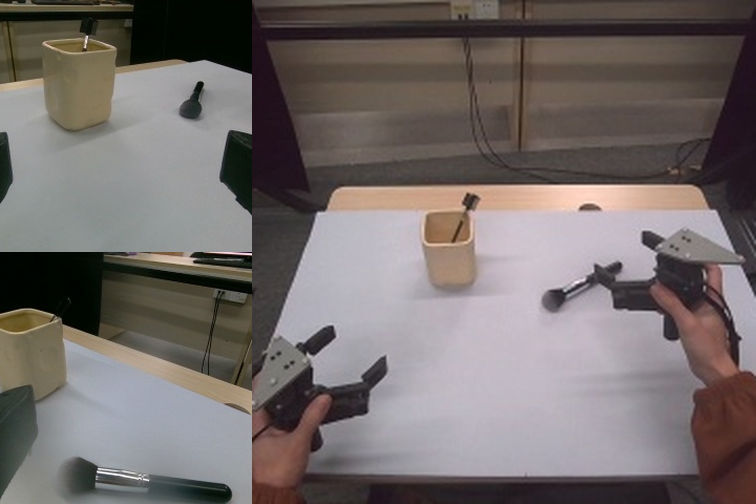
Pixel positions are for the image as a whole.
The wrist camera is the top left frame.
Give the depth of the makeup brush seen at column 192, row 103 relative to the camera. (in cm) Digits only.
36.5

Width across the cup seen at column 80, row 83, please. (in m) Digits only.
0.093

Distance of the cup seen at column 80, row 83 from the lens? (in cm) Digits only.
27.9

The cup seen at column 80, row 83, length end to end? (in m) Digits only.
0.136

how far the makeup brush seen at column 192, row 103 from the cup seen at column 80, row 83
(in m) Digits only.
0.196

